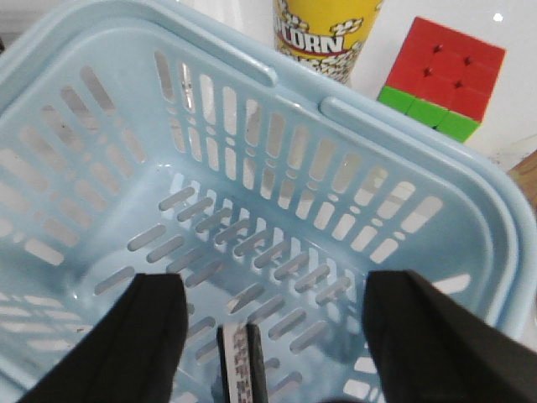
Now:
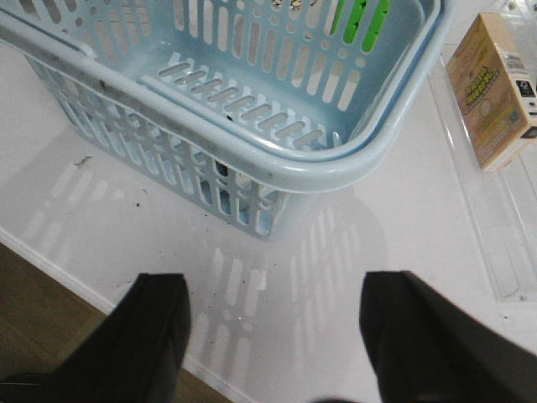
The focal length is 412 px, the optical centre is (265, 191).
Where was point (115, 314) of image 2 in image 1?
on the gripper
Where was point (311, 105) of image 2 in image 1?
[338, 247]
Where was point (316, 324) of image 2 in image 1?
out of view
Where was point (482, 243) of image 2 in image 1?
out of view
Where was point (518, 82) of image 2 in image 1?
out of view
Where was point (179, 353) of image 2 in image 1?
on the gripper
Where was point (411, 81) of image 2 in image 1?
out of view
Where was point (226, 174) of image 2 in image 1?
out of view
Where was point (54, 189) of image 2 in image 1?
hidden
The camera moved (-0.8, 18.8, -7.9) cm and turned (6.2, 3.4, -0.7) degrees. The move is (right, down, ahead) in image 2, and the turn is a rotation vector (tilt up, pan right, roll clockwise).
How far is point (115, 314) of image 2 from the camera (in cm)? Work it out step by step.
In image 1: it moves with the camera, so can't triangulate
Estimated depth ≈ 9.3 cm
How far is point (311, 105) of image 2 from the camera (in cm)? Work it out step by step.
In image 1: (338, 247)
Lens distortion: small
With the camera's turn undone = (338, 247) rotated by (-6.2, -3.4, 0.7) degrees = (313, 293)
Disparity in y = 293 - 105 = 188 px
Pixels from centre = 293 - 191 = 102 px
Depth = (focal length * move down - pixels from centre * move ahead) / disparity = (412 * 18.8 - 102 * (-7.9)) / 188 = (7745.6 - (-805.8)) / 188 = 8551.4 / 188 = 45.5 cm
